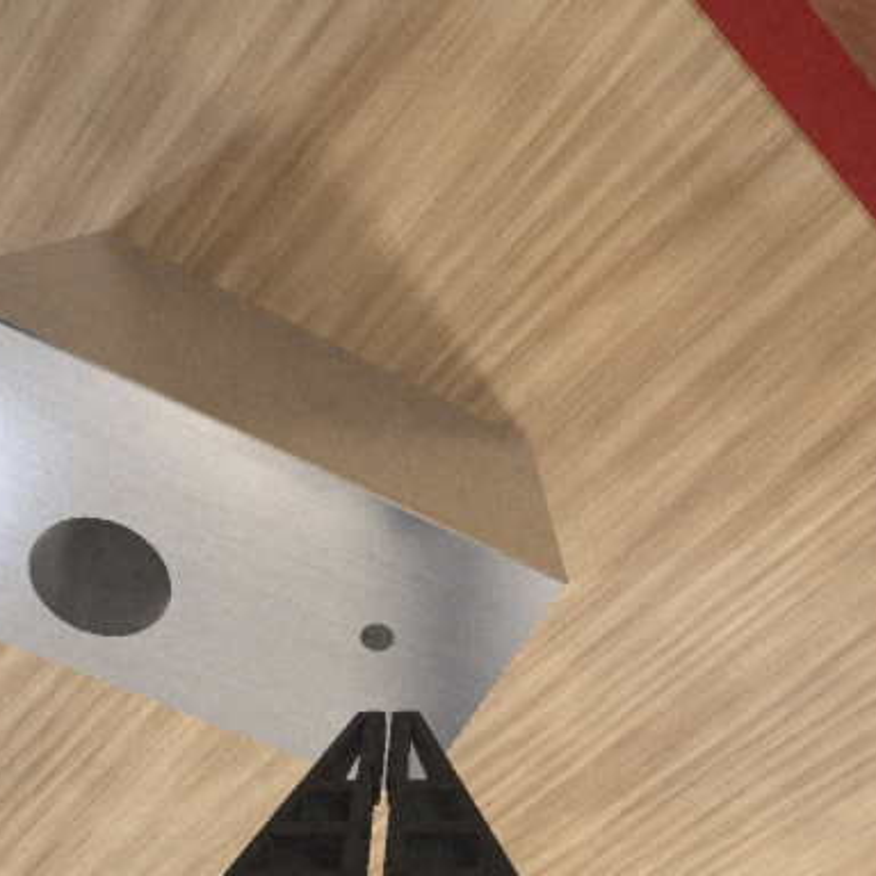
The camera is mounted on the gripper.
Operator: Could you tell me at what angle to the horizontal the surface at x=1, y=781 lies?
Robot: roughly 0°
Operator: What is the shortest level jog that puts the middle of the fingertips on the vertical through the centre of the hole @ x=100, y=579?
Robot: roughly 0.059 metres
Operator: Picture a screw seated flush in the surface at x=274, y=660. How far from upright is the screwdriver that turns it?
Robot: roughly 0°
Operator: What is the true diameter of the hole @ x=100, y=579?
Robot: roughly 0.028 metres
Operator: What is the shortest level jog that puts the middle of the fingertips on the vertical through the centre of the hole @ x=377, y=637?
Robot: roughly 0.009 metres
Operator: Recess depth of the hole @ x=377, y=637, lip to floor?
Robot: roughly 0.005 metres
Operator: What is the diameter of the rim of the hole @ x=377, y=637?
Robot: roughly 0.007 metres
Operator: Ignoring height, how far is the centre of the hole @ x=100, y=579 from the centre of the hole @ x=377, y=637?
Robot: roughly 0.056 metres
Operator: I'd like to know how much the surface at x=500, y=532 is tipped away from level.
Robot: roughly 90°
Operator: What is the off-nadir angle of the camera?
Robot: roughly 23°
